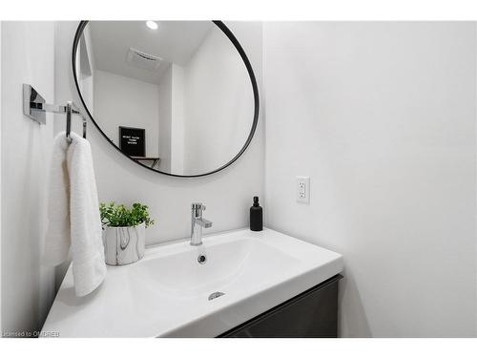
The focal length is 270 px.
does the white hand towel at (77, 216) exceed 100 centimetres in distance from the camera
Write 1 for yes and 0 for no.
0
Is the white ceramic planter at (124, 243) at less than 140 centimetres from the camera? Write 1 for yes and 0 for no.
1
how far away is the white hand towel at (77, 216) from the point at (206, 103)
55.2 centimetres
Find the depth of the point at (232, 73).
98.1 centimetres
The point at (333, 128) is how far from the white ceramic planter at (124, 243)?
64.8 centimetres
Depth to the point at (206, 103), please.
91.1 centimetres
How far away from the viewer does the point at (333, 128) sit?
78.9 centimetres
How far away from the viewer does the point at (137, 230) sit?
69.0 centimetres
